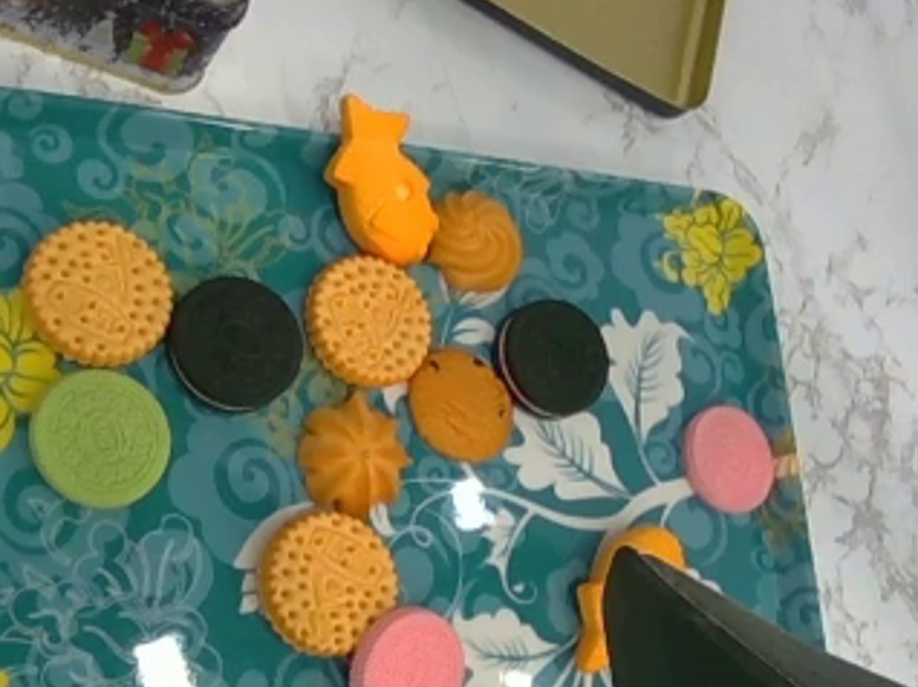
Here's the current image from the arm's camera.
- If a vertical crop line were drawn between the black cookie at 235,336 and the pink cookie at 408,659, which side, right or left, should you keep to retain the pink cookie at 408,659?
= right
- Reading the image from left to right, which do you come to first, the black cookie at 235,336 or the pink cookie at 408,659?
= the black cookie
